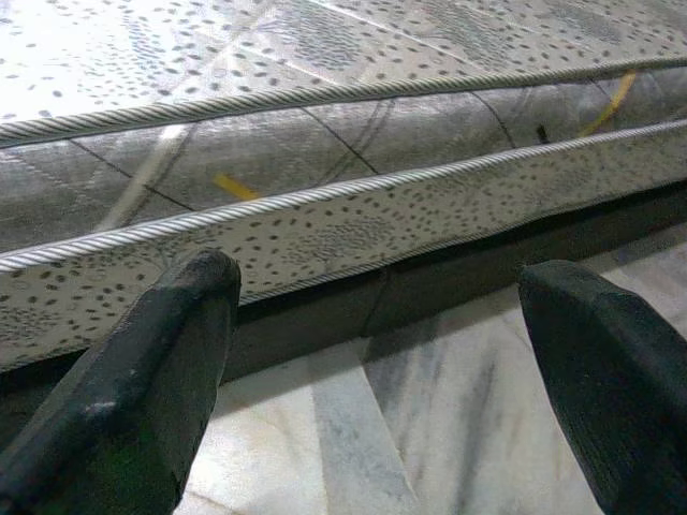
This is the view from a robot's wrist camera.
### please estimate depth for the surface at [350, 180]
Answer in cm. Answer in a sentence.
The surface at [350, 180] lies at roughly 34.6 cm from the camera.

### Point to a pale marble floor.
[429, 430]

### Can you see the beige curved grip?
No

